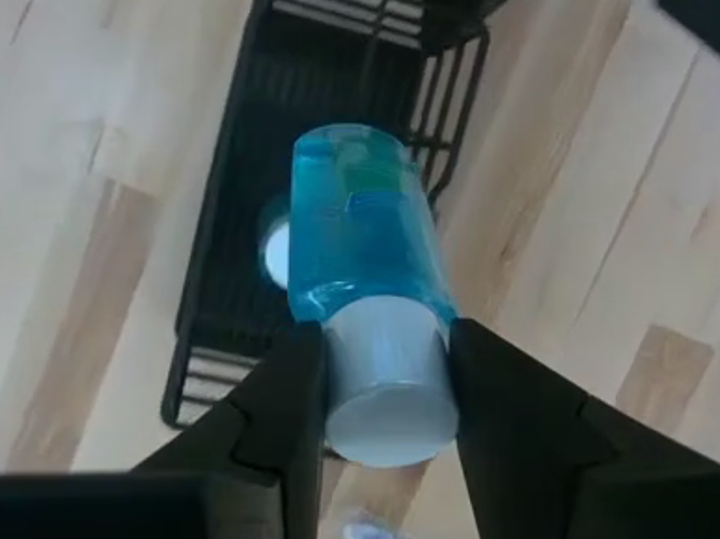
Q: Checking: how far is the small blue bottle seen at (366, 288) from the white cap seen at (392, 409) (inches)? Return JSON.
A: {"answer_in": 1.0}
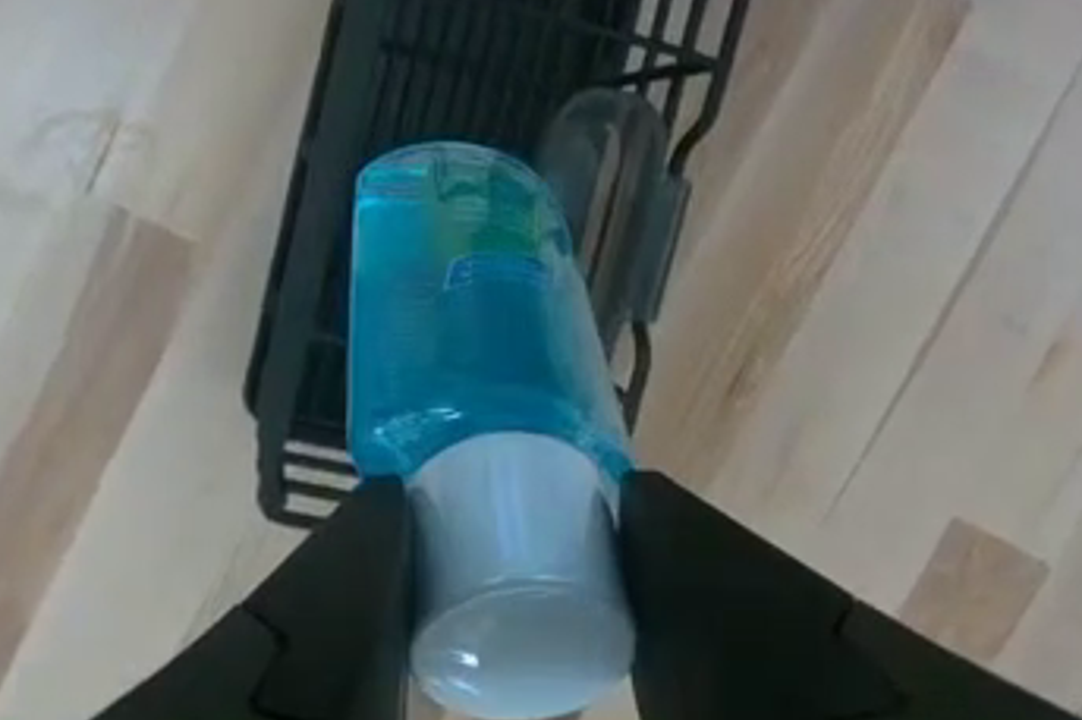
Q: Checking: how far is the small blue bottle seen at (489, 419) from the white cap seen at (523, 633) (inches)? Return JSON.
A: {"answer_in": 1.0}
